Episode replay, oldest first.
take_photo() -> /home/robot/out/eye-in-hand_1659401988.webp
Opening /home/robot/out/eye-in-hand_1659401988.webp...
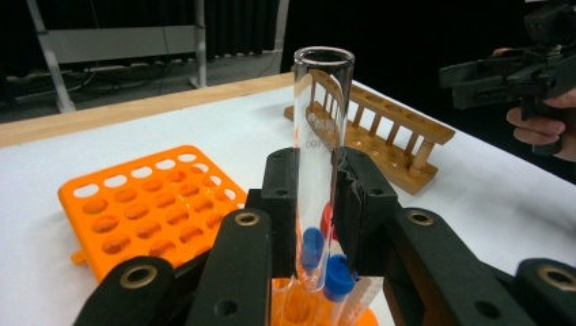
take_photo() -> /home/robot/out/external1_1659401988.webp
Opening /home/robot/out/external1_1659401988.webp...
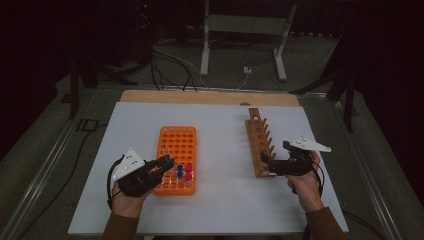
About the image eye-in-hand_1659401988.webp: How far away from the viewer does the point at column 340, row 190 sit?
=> 92 mm
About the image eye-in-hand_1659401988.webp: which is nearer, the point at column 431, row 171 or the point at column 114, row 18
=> the point at column 431, row 171
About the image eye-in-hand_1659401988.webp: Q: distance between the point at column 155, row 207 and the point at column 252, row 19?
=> 2534 mm
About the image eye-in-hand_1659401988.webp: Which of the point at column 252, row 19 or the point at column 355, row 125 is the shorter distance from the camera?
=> the point at column 355, row 125
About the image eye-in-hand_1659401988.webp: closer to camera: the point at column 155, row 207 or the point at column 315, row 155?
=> the point at column 315, row 155
